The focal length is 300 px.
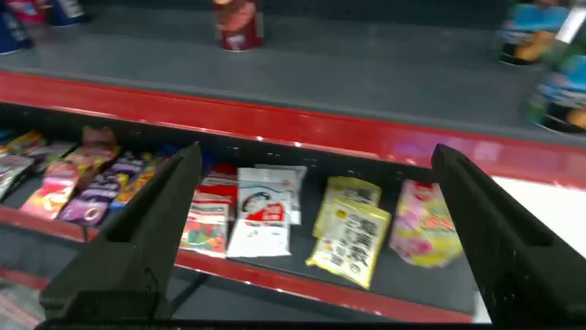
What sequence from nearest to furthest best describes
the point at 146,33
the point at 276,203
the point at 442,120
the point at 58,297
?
the point at 58,297
the point at 442,120
the point at 146,33
the point at 276,203

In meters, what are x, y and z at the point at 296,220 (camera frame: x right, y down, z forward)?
(0.007, 0.123, 0.700)

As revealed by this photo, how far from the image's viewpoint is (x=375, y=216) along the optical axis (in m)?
0.714

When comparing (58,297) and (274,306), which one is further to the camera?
(274,306)

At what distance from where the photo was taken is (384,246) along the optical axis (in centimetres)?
68.5

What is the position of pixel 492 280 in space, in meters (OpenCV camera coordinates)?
(0.058, 0.033, 0.089)

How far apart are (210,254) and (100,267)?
63.1cm

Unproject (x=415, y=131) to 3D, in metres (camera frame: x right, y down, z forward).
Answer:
(0.125, -0.037, 0.311)

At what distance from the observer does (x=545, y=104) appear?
0.963ft

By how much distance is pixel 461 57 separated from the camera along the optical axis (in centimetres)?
42.9

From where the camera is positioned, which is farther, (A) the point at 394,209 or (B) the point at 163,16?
(A) the point at 394,209

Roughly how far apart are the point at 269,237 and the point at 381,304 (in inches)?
10.51

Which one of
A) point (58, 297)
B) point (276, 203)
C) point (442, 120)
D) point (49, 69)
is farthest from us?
point (276, 203)

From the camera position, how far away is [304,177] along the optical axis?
82.4cm

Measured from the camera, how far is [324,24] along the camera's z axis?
52.9cm

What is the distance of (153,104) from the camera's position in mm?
373

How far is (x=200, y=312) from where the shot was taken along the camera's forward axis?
978 millimetres

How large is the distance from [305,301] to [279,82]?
2.717 ft

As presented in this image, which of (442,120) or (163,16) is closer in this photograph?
(442,120)

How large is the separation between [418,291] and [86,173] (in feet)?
2.877

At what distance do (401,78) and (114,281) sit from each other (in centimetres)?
38.5

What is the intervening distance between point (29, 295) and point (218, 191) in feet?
2.990

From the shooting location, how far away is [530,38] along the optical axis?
375 millimetres
